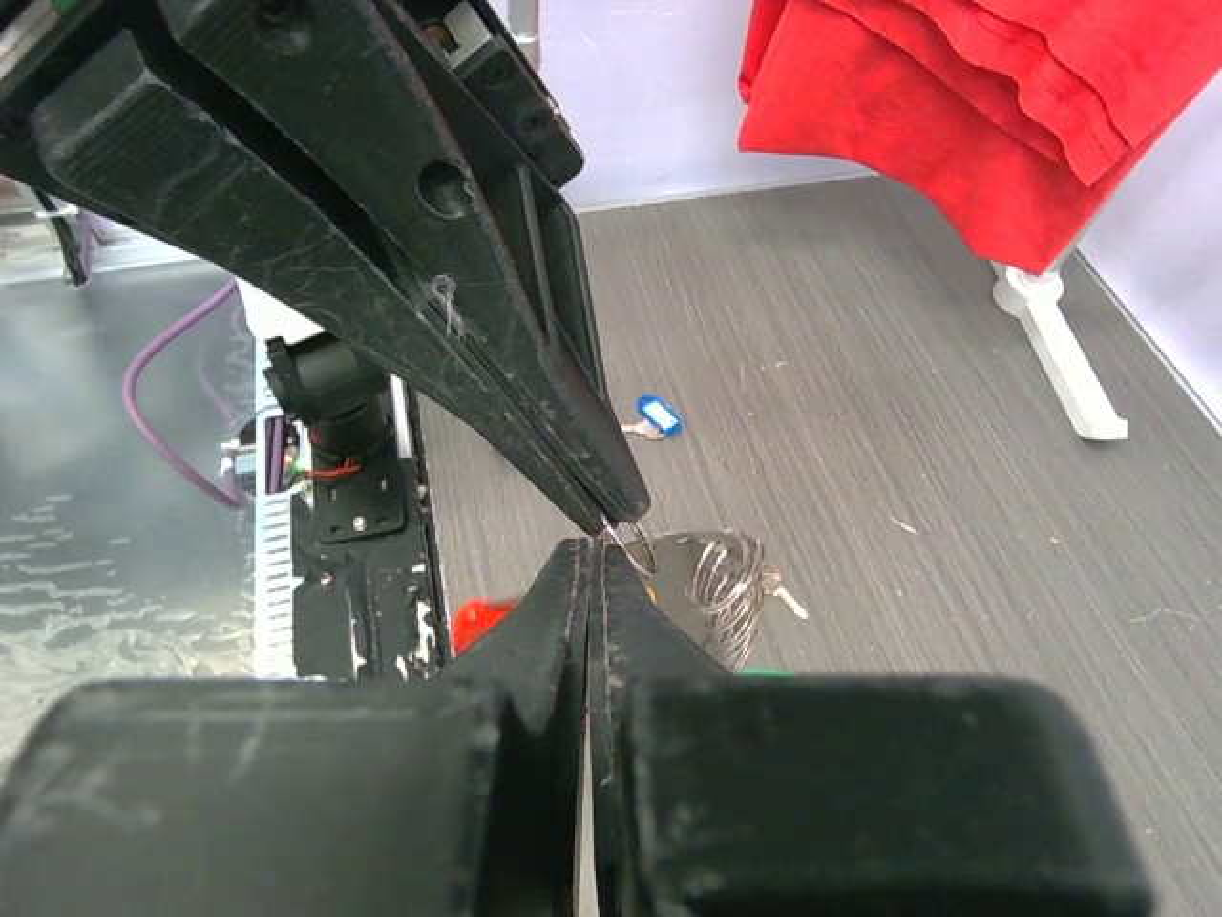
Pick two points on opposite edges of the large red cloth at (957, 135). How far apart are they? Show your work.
Physical span ~ 29.9 cm
Edge pixels: (741, 135), (1158, 135)
Span in the image = 1158 - 741 = 417 px
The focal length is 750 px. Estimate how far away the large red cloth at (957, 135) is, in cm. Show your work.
Depth = focal length * physical span / span in the image = 750 * 29.9 / 417 = 53.8 cm
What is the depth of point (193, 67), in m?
0.10
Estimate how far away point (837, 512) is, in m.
0.62
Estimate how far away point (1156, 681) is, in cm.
54.9
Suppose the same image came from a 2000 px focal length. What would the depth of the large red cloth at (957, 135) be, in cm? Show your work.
Depth = focal length * physical span / span in the image = 2000 * 29.9 / 417 = 143.4 cm
